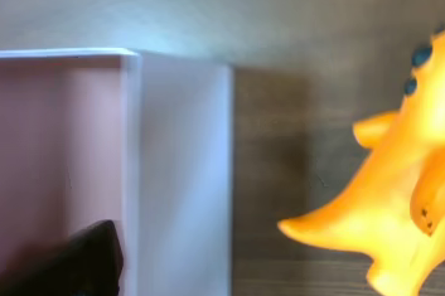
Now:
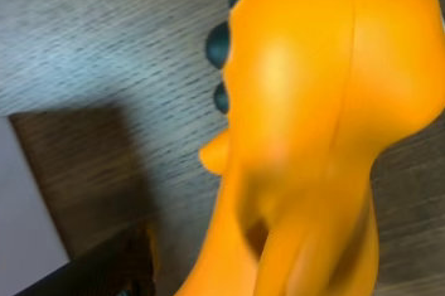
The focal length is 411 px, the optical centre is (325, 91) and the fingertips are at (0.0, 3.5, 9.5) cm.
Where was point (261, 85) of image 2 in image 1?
[442, 85]
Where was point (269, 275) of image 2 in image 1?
[425, 183]
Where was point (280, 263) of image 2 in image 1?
[435, 179]
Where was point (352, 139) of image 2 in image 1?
out of view
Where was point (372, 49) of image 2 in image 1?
out of view
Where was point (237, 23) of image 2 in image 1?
[439, 45]
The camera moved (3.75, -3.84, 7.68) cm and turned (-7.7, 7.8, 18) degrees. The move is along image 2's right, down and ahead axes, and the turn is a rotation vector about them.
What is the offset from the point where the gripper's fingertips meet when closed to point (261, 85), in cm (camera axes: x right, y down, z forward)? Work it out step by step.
In image 1: (442, 85)
Lens distortion: small
With the camera's turn undone = (442, 85) rotated by (7.7, -7.8, -18) degrees = (370, 4)
Disparity in x = 370 - 261 = 109 px
Pixels from centre = 370 - 325 = 45 px
Depth = (focal length × move right - pixels from centre × move ahead) / disparity = (411 × 3.75 - 45 × 7.68) / 109 = (1541.25 - 345.6) / 109 = 1195.65 / 109 = 11.0 cm
Right of the camera = (x - centre x) × depth / focal length = (261 - 325) × 11.0 / 411 = -1.7 cm
Down from the camera = (y - centre y) × depth / focal length = (85 - 91) × 11.0 / 411 = -0.2 cm
Offset = (right, down, depth) - fingertips = (-1.7, -0.2, 11.0) - (0.0, 3.5, 9.5) = (-1.7, -3.7, 1.5) cm
Would closing now pinch that exact spot? no
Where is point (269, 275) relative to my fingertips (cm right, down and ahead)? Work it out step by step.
In image 1: (425, 183)
Lens distortion: small
With the camera's turn undone = (425, 183) rotated by (7.7, -7.8, -18) degrees = (381, 100)
Disparity in y = 100 - 275 = -175 px
Pixels from centre = 100 - 91 = 9 px
Depth = (focal length × move down - pixels from centre × move ahead) / disparity = (411 × (-3.84) - 9 × 7.68) / (-175) = (-1578.24 - 69.12) / (-175) = -1647.36 / (-175) = 9.4 cm
Right of the camera = (x - centre x) × depth / focal length = (269 - 325) × 9.4 / 411 = -1.3 cm
Down from the camera = (y - centre y) × depth / focal length = (275 - 91) × 9.4 / 411 = 4.2 cm
Offset = (right, down, depth) - fingertips = (-1.3, 4.2, 9.4) - (0.0, 3.5, 9.5) = (-1.3, 0.7, -0.1) cm
Would closing now pinch that exact spot? yes
